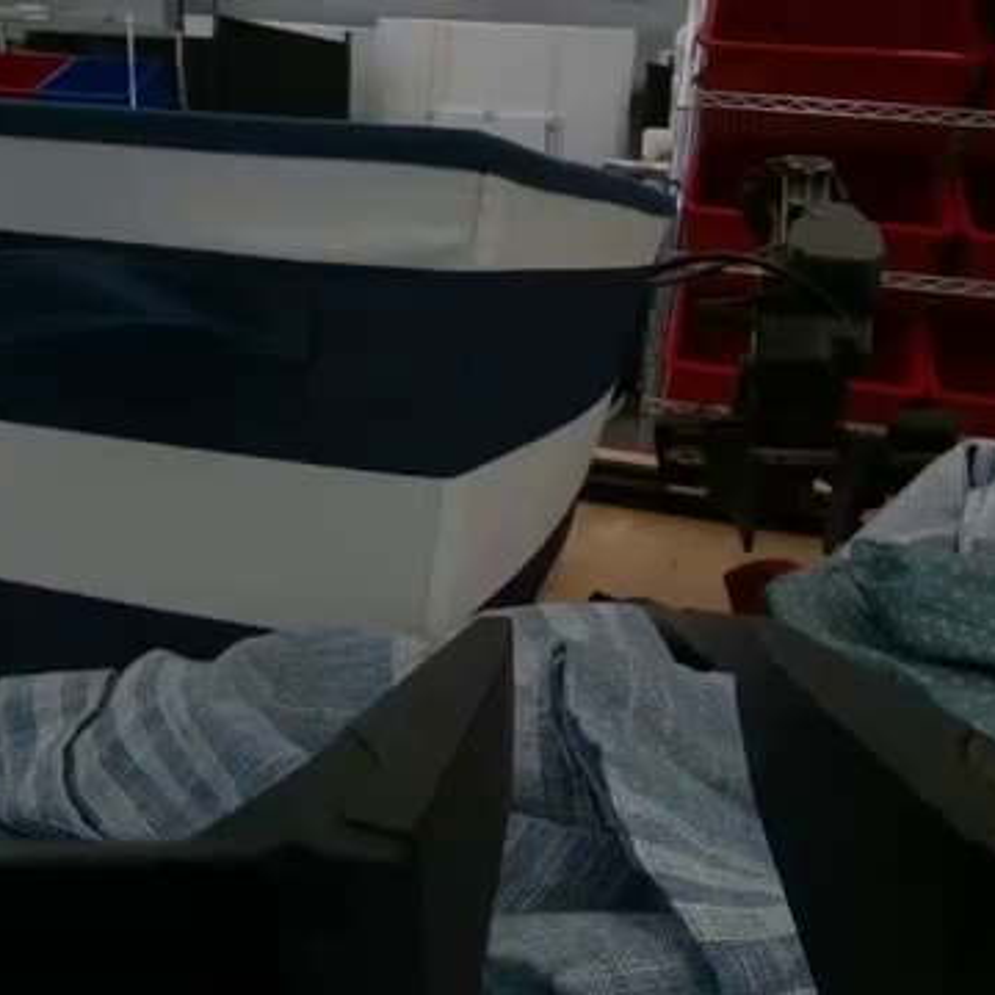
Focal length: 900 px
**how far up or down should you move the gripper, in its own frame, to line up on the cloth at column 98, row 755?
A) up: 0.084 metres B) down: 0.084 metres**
B) down: 0.084 metres

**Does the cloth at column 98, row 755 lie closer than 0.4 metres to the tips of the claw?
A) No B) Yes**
B) Yes

